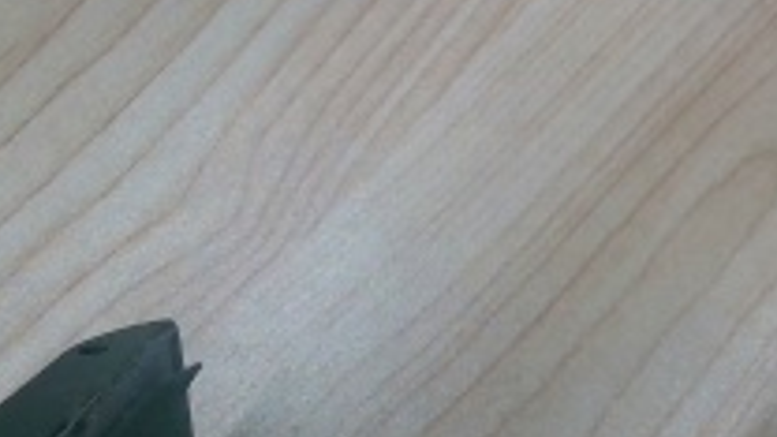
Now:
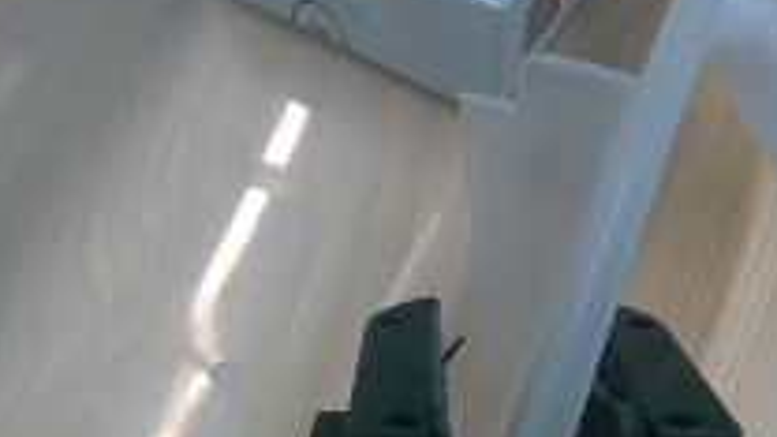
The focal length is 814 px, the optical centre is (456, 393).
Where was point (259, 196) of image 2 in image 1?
out of view
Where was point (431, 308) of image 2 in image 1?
on the gripper
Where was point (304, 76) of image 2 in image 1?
out of view
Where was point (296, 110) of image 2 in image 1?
out of view
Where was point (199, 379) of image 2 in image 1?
out of view
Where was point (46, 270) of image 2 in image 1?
out of view
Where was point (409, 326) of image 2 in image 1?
on the gripper
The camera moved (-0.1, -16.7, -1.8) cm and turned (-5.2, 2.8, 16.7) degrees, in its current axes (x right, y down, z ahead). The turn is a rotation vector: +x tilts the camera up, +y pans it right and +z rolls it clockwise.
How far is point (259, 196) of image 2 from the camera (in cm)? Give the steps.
In image 1: out of view, so can't triangulate
Depth by eye ~ 19.6 cm
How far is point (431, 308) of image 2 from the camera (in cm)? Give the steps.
In image 1: it moves with the camera, so can't triangulate
Depth by eye ~ 10.7 cm
